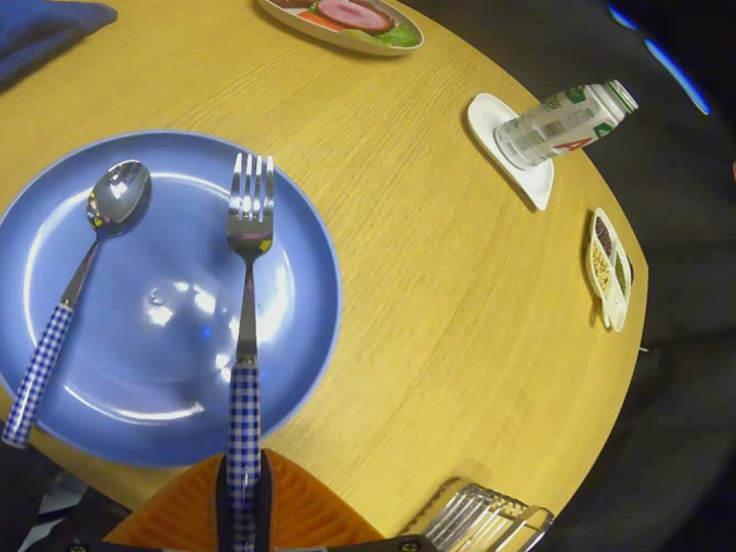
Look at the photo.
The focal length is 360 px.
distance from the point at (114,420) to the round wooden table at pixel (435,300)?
around 9.4 inches
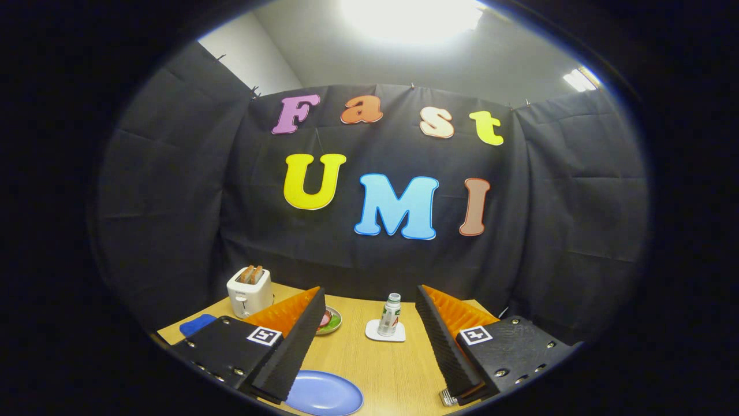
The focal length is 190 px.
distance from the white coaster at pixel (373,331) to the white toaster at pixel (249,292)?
around 16.9 inches
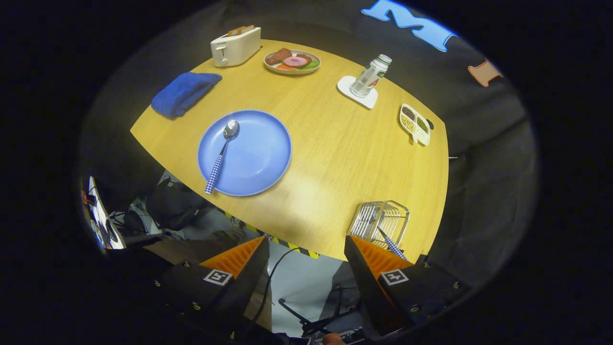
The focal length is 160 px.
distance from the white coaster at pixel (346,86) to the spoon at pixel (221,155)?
around 17.6 inches
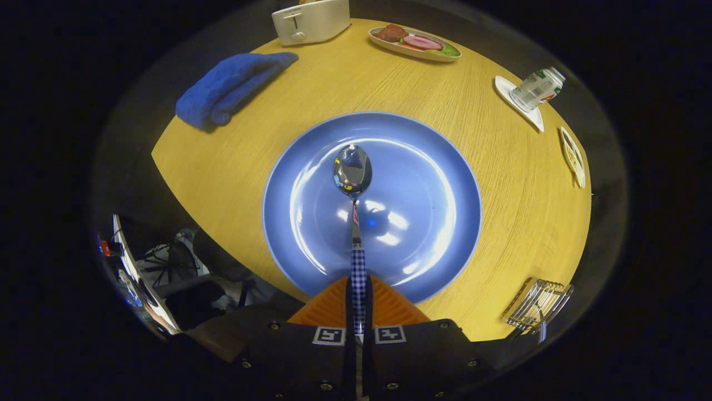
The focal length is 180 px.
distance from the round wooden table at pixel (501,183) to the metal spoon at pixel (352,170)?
around 7.4 inches
